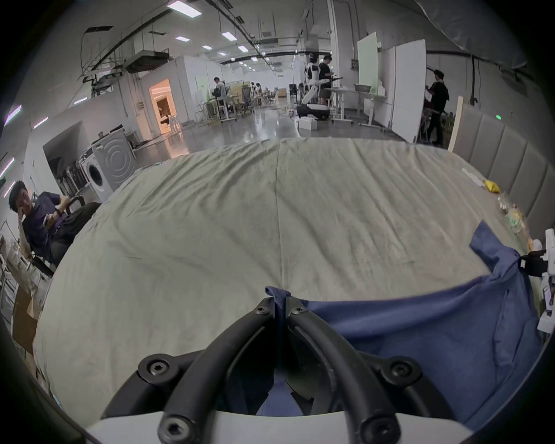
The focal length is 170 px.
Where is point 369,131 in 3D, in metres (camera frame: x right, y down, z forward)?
(1.687, -1.676, 2.552)

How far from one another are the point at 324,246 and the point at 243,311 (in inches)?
6.24

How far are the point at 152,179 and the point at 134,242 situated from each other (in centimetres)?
40.0

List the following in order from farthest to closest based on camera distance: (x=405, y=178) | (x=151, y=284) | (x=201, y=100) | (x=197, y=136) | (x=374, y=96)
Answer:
(x=201, y=100), (x=197, y=136), (x=374, y=96), (x=405, y=178), (x=151, y=284)

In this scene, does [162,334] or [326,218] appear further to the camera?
[326,218]

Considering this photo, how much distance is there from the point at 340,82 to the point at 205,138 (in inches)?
164.06

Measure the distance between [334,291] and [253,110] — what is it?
636.6 centimetres

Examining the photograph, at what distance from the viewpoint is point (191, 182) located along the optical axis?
1.585 feet

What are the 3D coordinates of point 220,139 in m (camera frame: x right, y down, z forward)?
(-1.102, -1.594, 2.932)

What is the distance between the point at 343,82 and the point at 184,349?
589.7 cm

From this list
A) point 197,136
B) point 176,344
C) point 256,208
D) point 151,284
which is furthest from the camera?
point 197,136

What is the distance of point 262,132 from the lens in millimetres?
2841

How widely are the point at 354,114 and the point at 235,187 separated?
15.690 ft

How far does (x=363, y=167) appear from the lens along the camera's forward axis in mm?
455

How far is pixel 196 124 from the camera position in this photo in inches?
196.56

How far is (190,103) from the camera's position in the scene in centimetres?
480.1

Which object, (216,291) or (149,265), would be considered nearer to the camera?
(216,291)

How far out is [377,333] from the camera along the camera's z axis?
13.3cm

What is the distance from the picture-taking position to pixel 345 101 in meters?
3.93

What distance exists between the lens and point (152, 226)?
347 mm

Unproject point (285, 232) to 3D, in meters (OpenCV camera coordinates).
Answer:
(0.014, 0.018, 0.296)

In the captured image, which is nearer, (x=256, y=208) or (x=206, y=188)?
(x=256, y=208)

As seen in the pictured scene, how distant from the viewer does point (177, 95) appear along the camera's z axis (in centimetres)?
450.7
